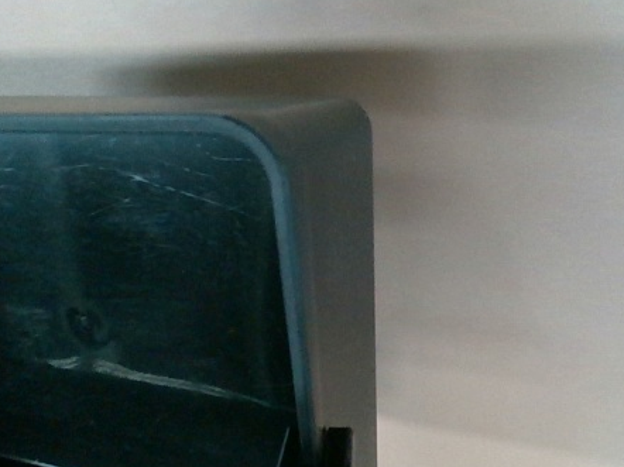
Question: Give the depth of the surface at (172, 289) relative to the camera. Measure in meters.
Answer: 0.265 m

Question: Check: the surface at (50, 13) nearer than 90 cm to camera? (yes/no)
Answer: yes

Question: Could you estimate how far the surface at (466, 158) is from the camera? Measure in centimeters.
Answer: 30.0 cm

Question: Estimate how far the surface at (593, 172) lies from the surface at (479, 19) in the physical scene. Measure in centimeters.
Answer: 9.8 cm

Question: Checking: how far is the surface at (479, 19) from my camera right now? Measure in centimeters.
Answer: 26.8 cm

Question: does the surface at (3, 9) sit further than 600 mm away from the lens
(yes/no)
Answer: no

